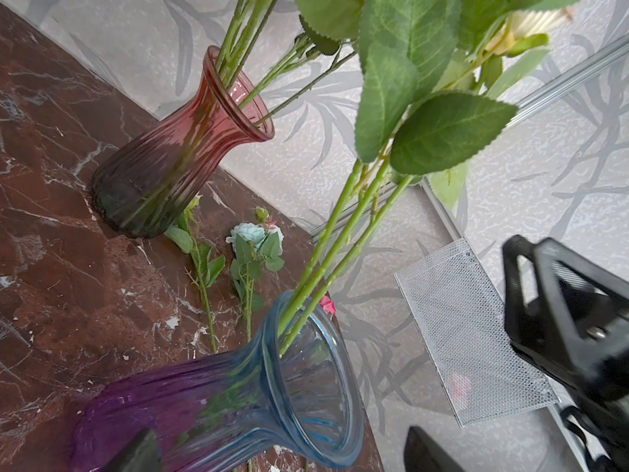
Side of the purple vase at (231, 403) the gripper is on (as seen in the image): right
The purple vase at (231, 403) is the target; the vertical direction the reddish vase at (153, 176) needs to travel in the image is down.
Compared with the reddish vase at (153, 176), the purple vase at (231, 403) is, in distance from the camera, closer.
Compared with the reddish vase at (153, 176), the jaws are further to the right in the image.
